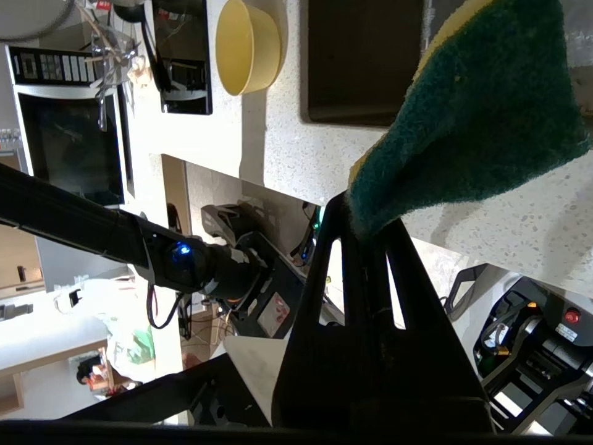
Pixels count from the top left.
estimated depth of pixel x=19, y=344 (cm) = 297
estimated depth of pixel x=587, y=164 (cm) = 24
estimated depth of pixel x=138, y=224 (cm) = 55
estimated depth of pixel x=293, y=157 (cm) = 54
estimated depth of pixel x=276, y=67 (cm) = 54
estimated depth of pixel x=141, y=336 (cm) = 155
